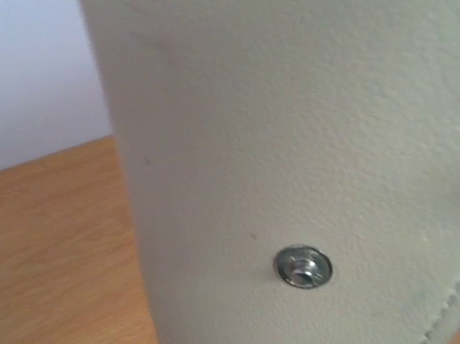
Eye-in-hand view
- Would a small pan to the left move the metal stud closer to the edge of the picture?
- yes
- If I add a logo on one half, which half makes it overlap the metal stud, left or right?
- right
